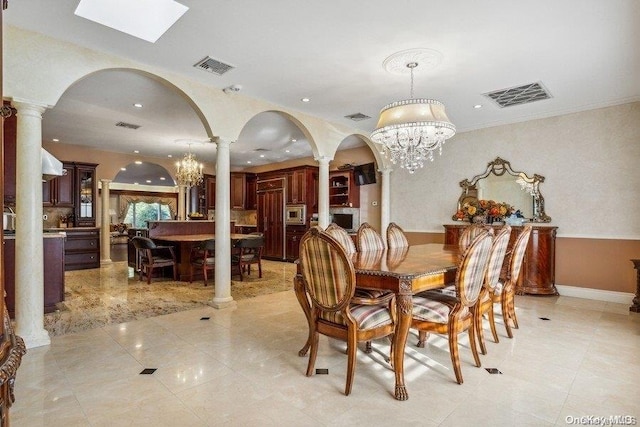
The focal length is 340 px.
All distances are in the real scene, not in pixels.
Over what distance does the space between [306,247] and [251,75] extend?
2.44m

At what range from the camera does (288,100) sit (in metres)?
4.61

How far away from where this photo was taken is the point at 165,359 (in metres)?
2.68

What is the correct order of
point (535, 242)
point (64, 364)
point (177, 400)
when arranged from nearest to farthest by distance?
point (177, 400) < point (64, 364) < point (535, 242)

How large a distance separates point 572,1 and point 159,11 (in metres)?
3.13

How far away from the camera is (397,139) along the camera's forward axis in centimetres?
361

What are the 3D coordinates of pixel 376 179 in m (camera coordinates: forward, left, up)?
(7.33, -1.22, 0.73)

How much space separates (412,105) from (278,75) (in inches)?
60.4

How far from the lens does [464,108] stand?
192 inches

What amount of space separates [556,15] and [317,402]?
335cm

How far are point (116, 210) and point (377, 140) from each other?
49.7 ft

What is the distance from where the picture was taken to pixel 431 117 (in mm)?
3279

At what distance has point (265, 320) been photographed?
145 inches

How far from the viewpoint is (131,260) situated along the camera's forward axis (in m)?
7.07

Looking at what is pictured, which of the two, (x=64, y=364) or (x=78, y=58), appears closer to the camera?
(x=64, y=364)

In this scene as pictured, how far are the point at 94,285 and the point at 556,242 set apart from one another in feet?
23.6

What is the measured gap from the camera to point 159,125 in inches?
234

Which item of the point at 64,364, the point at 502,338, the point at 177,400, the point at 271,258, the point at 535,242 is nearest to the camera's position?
the point at 177,400

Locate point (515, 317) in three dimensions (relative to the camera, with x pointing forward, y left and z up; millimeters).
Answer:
(3406, -1959, -1042)

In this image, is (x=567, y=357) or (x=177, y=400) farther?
(x=567, y=357)

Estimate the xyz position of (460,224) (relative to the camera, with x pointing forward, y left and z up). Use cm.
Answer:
(579, -239, -19)

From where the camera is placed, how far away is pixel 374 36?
9.80 ft

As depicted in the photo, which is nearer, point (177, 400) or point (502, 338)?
point (177, 400)
